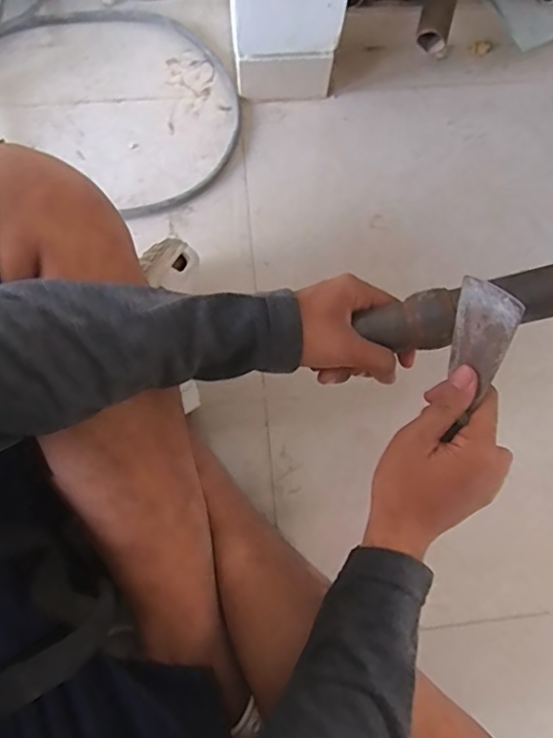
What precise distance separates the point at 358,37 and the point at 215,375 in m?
0.48

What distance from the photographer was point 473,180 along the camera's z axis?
61.7cm

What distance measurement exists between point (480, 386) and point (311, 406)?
239 mm

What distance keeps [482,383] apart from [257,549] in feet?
0.73

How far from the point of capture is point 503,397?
0.57 metres

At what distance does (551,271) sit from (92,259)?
0.32 m

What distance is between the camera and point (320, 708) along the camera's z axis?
32.5 centimetres

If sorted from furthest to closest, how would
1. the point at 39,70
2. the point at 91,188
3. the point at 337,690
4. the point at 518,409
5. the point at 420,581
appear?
the point at 39,70, the point at 518,409, the point at 91,188, the point at 420,581, the point at 337,690

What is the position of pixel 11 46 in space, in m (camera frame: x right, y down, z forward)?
(-0.310, -0.379, 0.641)

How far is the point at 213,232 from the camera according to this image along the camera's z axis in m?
0.61

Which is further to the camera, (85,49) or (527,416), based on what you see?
(85,49)

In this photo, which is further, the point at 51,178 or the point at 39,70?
the point at 39,70

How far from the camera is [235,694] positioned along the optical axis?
1.372ft

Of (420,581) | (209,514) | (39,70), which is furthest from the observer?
(39,70)

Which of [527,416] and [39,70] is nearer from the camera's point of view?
[527,416]

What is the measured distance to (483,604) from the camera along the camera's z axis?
1.758 ft

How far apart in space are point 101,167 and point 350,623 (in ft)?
1.76

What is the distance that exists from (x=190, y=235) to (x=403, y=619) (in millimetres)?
436

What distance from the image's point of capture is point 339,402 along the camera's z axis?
1.853ft

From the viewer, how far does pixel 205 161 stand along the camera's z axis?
2.032 ft

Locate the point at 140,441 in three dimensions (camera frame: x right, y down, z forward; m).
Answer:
(-0.101, 0.054, 0.411)

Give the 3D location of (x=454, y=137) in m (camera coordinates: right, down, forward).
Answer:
(0.208, -0.270, 0.626)

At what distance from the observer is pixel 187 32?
64.7 centimetres
